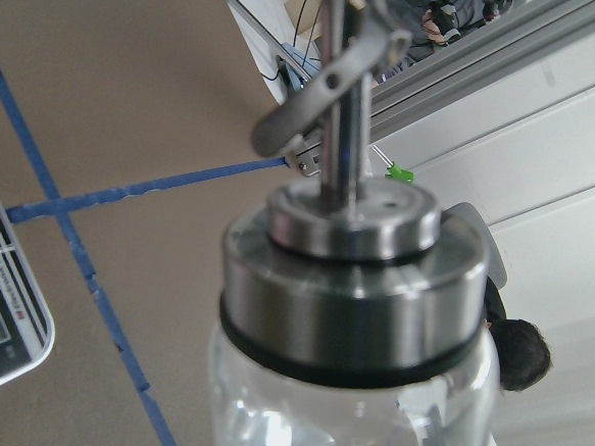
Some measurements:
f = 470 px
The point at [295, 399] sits 180 mm from the camera.
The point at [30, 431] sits 235 mm from the camera.
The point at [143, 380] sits 303 mm from the camera.
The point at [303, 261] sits 178 mm from the camera.
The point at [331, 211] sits 184 mm from the camera.
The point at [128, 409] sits 286 mm from the camera.
